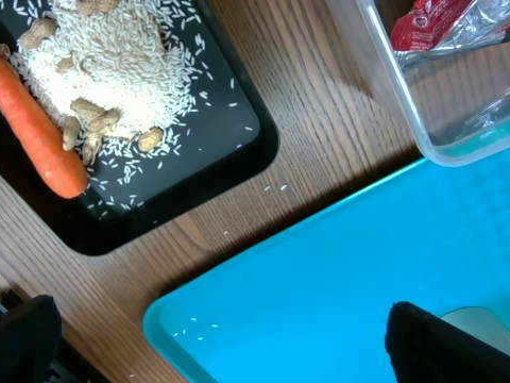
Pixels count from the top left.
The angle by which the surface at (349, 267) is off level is 0 degrees.
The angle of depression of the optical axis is 63 degrees.
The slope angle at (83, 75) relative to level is 4 degrees.
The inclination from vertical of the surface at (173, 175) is 89 degrees.
